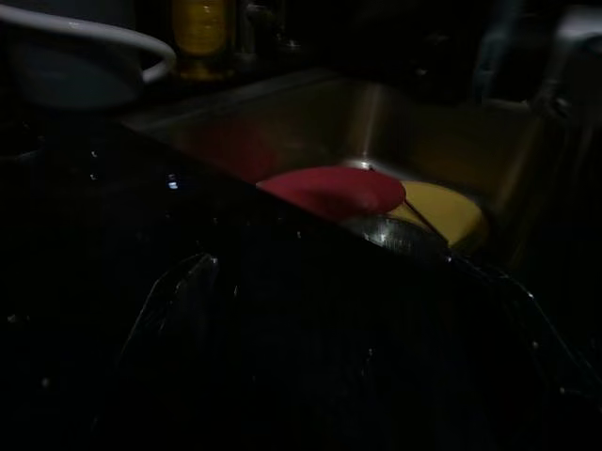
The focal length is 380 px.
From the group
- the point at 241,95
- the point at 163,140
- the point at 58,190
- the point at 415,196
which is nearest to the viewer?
the point at 58,190

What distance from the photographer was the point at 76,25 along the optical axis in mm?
289

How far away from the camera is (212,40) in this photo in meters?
0.449

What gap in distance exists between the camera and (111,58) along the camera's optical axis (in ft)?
1.069

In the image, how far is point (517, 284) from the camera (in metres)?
0.083

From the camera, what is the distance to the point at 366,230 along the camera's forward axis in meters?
0.407

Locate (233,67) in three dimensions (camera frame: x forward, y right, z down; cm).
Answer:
(49.6, -9.2, -20.0)

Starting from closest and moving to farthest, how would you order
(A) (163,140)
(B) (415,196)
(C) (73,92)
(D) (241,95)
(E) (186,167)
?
1. (E) (186,167)
2. (C) (73,92)
3. (A) (163,140)
4. (D) (241,95)
5. (B) (415,196)

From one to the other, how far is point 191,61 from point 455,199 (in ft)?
1.484

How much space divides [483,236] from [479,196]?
0.089 metres

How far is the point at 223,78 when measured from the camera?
0.471m

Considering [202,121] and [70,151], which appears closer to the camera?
[70,151]

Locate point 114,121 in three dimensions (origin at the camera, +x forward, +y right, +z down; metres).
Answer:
(0.326, -0.163, -0.085)

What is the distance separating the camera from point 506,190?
1.968 ft

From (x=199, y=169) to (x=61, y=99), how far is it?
170 mm

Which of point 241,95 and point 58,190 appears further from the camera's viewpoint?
point 241,95

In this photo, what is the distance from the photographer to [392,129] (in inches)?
26.84

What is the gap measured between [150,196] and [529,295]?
20.8 centimetres

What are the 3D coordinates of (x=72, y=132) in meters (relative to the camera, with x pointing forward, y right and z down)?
(0.298, -0.182, -0.070)

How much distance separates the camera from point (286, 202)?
24.1 cm

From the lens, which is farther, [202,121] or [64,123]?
[202,121]

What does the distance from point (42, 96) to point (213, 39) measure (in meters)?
0.198

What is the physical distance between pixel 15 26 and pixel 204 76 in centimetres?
19.2
